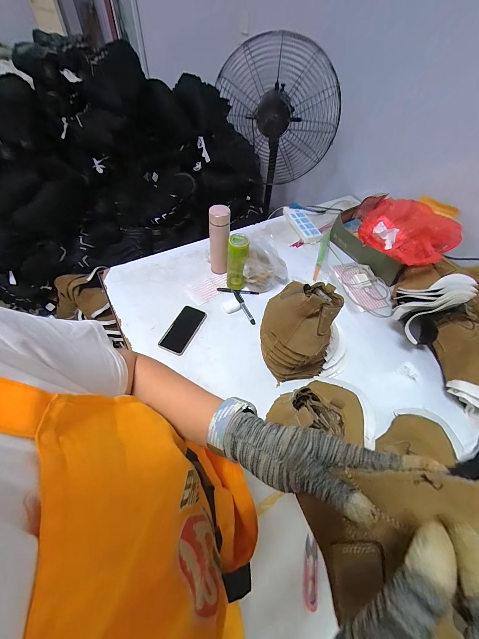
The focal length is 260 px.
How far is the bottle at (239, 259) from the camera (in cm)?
84.1
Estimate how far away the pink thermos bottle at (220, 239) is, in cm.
86.0
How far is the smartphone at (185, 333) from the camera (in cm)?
78.6
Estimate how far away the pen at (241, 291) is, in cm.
89.3
